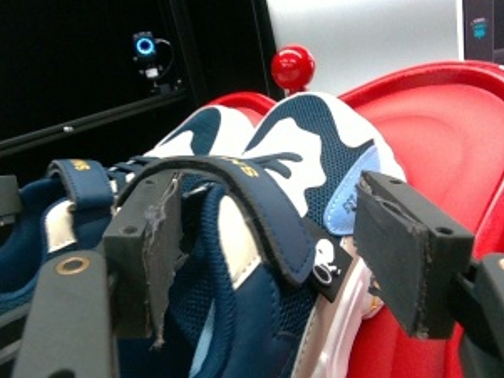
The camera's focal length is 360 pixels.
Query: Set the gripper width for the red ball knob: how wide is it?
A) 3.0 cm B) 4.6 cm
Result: A
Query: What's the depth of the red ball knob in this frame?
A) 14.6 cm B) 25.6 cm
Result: B
